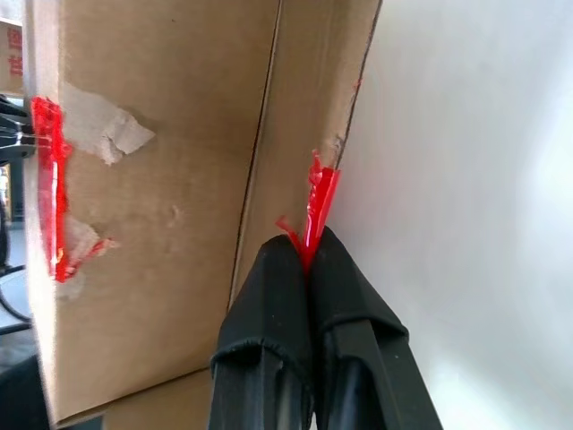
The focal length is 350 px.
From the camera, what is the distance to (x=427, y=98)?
0.371 ft

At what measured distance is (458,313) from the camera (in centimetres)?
10.7

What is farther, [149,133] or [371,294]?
[149,133]

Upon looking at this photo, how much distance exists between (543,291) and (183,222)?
0.373 feet

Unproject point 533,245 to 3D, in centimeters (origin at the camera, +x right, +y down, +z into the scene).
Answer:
(6.8, 0.9, 9.2)

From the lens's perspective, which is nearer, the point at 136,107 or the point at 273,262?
the point at 273,262

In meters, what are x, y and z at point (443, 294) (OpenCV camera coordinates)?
(0.052, 0.026, 0.110)

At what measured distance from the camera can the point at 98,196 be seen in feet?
0.353

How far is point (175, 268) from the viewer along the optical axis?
136mm

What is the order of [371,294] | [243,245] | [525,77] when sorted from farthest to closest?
1. [243,245]
2. [525,77]
3. [371,294]

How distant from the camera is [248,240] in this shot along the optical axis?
5.53 inches

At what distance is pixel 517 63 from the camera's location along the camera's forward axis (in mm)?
94

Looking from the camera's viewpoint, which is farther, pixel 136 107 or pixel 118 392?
pixel 118 392

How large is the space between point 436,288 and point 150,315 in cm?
10.5

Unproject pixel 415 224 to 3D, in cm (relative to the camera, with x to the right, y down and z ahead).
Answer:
(4.6, 0.4, 11.7)

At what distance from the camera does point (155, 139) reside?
11.0 centimetres

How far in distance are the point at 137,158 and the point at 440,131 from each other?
95mm

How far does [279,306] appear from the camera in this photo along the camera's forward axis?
62mm

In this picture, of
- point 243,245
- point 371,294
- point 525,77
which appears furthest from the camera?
point 243,245

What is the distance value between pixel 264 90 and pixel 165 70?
40 mm

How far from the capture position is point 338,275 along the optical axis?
0.068 meters

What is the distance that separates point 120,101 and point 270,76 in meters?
0.055
